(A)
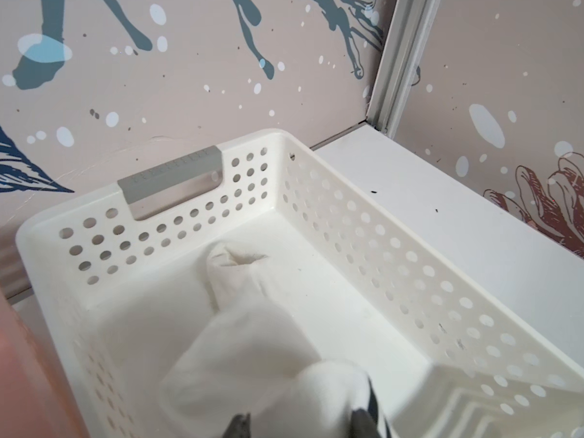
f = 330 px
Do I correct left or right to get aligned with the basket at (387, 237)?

right

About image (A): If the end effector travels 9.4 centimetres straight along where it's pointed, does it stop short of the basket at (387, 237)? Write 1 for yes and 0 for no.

1

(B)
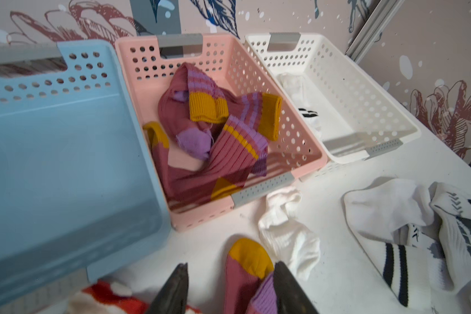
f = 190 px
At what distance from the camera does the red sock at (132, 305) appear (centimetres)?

19.0

